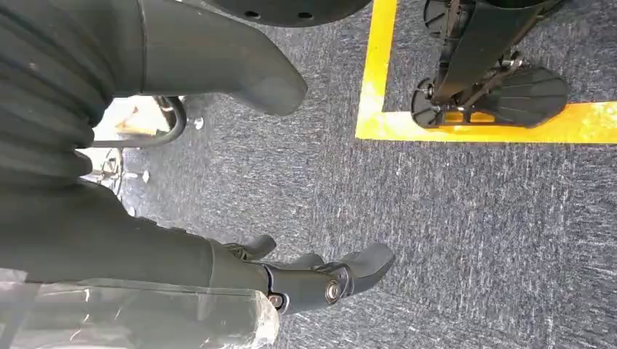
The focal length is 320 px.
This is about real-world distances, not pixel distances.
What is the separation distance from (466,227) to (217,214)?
0.809m

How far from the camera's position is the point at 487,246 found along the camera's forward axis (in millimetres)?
556

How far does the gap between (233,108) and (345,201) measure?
0.574m

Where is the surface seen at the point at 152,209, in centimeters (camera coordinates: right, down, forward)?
(-72.7, 15.3, 145.4)

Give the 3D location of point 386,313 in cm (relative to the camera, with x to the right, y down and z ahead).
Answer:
(16.4, 29.1, 66.5)

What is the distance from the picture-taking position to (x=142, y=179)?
5.132 ft

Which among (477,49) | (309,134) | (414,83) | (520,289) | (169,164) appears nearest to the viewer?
(477,49)

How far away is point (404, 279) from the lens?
0.651 m

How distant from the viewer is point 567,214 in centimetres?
48.7

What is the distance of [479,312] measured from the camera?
555mm

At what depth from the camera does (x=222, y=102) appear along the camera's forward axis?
3.801 ft

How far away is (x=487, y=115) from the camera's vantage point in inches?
21.99

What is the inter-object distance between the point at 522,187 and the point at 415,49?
14.22 inches

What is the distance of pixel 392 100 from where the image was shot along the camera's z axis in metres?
0.708

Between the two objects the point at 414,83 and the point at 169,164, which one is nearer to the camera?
the point at 414,83

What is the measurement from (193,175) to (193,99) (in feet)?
1.059

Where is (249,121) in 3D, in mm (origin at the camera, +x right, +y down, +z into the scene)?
(-195, -184, 1038)

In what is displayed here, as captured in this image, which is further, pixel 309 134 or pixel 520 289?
pixel 309 134

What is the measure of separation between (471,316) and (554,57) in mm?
468

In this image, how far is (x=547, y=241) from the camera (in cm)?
50.0

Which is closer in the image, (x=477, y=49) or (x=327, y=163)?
(x=477, y=49)

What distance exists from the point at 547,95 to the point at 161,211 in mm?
1391

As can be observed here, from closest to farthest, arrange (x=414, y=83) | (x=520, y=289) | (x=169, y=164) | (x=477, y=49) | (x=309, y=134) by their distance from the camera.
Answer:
(x=477, y=49) < (x=520, y=289) < (x=414, y=83) < (x=309, y=134) < (x=169, y=164)
